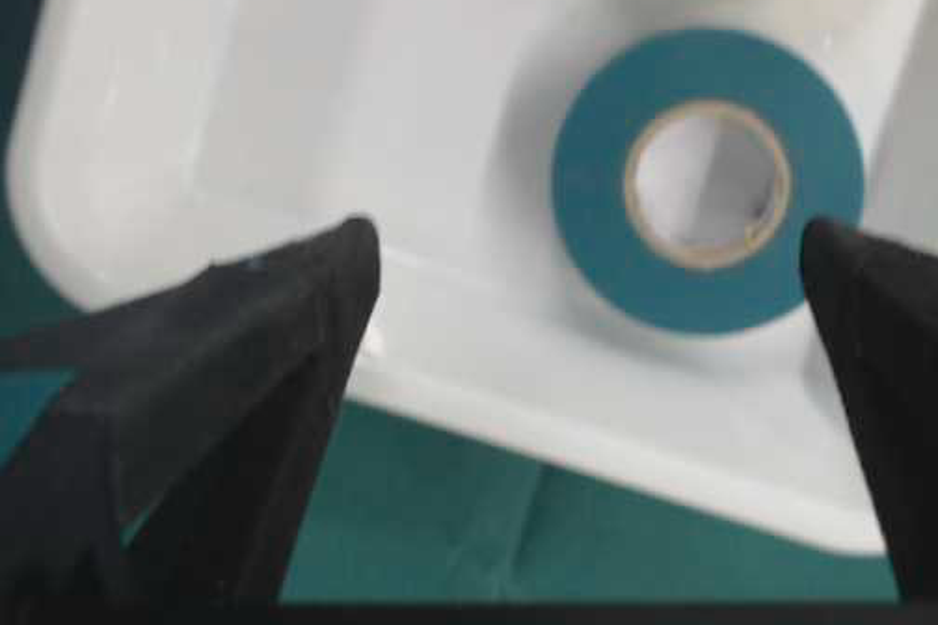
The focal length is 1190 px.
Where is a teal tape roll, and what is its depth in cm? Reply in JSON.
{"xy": [696, 67], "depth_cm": 26.5}
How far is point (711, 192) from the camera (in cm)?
28.7
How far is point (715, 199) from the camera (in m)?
0.287
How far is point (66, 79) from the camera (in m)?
0.253
